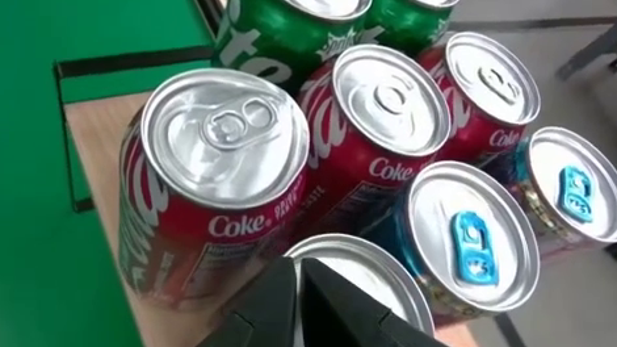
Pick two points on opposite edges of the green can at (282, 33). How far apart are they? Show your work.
True size ~ 6.6 cm
Opposite edges: (218, 33), (359, 33)
Size in pixels = 359 - 218 = 141 px
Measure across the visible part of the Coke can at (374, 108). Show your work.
True size ~ 6.9 cm
Opposite edges: (371, 207), (376, 44)
Size in pixels = sqrt((376 - 371)**2 + (207 - 44)**2) = 163 px
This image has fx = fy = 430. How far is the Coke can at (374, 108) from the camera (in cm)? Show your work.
Depth = focal length * true size / size in pixels = 430 * 6.9 / 163 = 18.2 cm
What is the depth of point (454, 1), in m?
0.212
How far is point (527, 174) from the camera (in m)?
0.162
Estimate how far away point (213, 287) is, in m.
0.182
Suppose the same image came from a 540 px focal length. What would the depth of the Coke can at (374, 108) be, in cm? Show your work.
Depth = focal length * true size / size in pixels = 540 * 6.9 / 163 = 22.9 cm
